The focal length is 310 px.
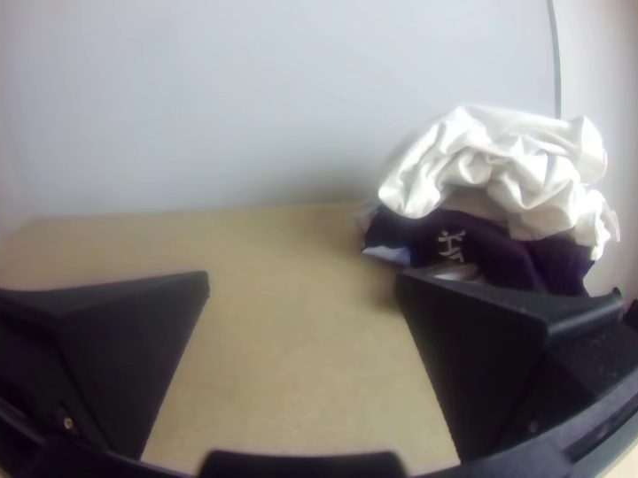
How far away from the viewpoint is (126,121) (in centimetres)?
62.1

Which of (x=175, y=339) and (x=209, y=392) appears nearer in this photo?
(x=175, y=339)

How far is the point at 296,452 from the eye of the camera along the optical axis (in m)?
0.169

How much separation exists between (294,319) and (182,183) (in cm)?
55.3

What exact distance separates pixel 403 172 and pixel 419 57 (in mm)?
451

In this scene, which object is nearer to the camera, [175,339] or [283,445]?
[175,339]

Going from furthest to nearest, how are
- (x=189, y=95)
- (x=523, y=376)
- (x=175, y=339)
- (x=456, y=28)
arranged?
(x=189, y=95), (x=456, y=28), (x=175, y=339), (x=523, y=376)

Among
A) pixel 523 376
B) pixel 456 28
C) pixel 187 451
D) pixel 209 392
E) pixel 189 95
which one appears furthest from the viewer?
pixel 189 95

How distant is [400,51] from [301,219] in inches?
15.96

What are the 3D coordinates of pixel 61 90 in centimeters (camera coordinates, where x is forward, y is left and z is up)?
(57.1, 76.0, 41.1)

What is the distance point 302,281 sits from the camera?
0.353 m

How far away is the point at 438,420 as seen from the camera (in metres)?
0.178

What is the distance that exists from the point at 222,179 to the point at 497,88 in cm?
68.3

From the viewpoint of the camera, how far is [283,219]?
1.691 ft

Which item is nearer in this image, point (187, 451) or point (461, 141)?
point (187, 451)

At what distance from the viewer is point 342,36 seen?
52.1cm

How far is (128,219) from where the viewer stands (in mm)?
583

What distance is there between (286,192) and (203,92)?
0.303m

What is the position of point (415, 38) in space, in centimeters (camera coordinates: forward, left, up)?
(51.1, -20.8, 41.0)

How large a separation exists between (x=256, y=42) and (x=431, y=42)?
1.227ft

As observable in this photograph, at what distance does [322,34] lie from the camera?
52.1cm

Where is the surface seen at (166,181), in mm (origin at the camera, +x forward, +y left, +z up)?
(694, 387, 140)

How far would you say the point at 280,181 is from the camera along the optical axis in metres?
0.679
